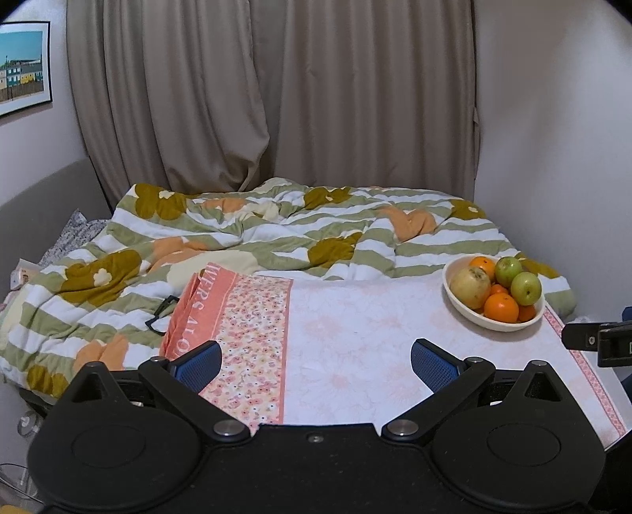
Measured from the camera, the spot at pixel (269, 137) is 1361 mm away.
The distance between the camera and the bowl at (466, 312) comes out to 408 mm.
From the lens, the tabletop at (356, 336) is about 421 mm away.
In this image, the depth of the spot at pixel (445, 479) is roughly 44 mm.
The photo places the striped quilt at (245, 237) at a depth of 1049 mm.
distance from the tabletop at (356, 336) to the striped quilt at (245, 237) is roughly 739 mm
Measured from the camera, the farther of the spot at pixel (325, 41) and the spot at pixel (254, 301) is the spot at pixel (325, 41).
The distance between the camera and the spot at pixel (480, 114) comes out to 1182 mm.
